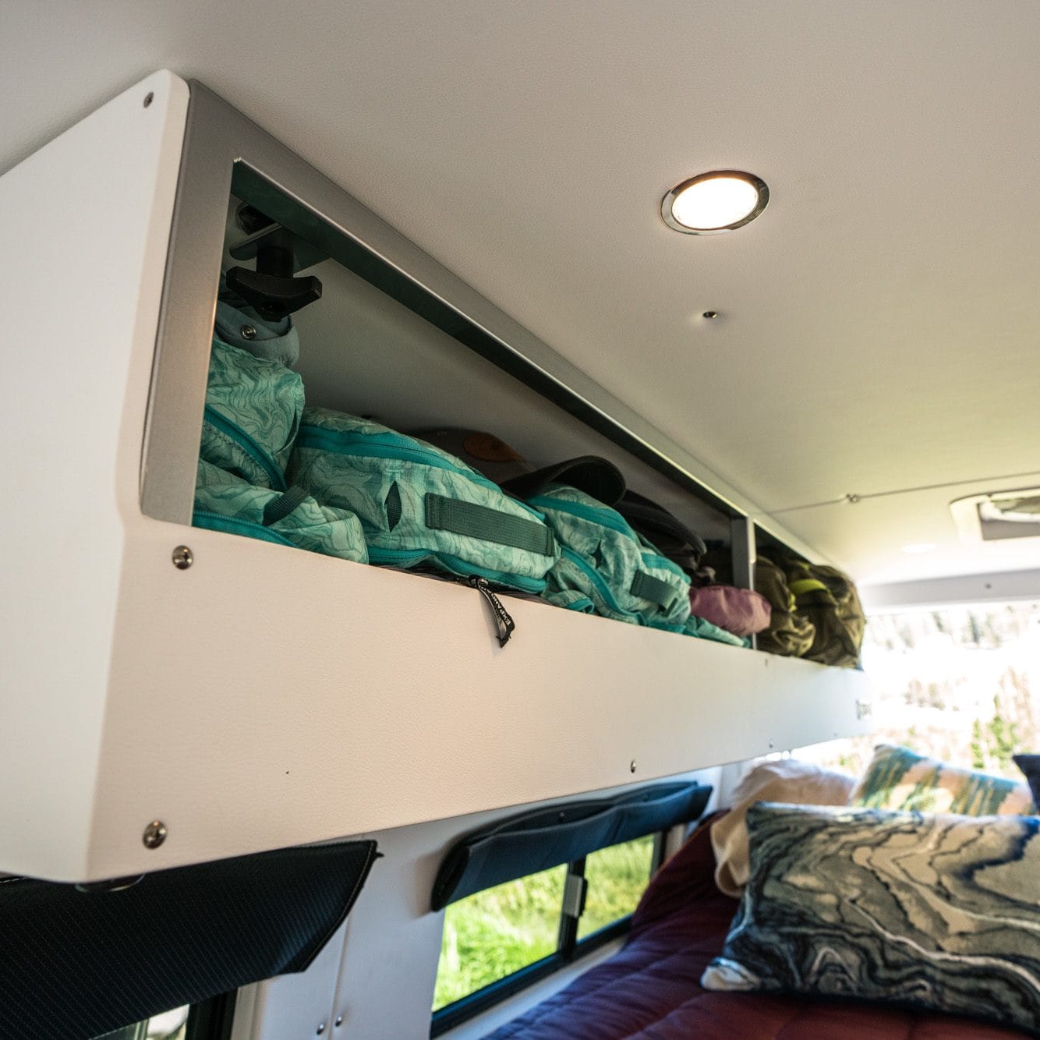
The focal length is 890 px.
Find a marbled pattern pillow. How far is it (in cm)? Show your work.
Pixel: (935, 786)
Endpoints: (861, 776), (1031, 798)
Size in the image = √((1031 - 861)² + (798 - 776)²) = 171 px
True size ≈ 29.3 cm
Depth = focal length · true size / size in the image = 890 · 29.3 / 171 = 152.5 cm
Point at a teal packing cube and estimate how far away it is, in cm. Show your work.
Pixel: (422, 502)
Endpoints: (297, 436), (550, 567)
Size in the image = √((550 - 297)² + (567 - 436)²) = 285 px
True size ≈ 26.8 cm
Depth = focal length · true size / size in the image = 890 · 26.8 / 285 = 83.7 cm
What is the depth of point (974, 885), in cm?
115.2
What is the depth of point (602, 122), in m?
0.753
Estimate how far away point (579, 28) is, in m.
0.682
